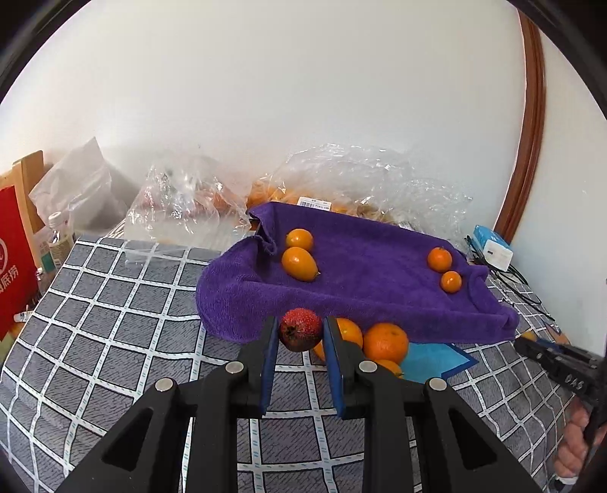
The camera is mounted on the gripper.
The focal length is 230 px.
Of the red fruit at pixel (300,330) and the checked cloth at pixel (113,325), the more remote from the camera is the checked cloth.
In camera coordinates, the spot at pixel (315,451) has a depth of 4.4 inches.
Measured from the camera, the spot at pixel (115,219) is 14.9 inches away.
Measured from the camera, the spot at pixel (322,284) is 9.8 inches away.
The spot at pixel (192,78) appears at a camera distance of 12.8 inches.
The Euclidean distance from the checked cloth at pixel (113,325) to the red fruit at pixel (300,330) measures 6.6 inches.
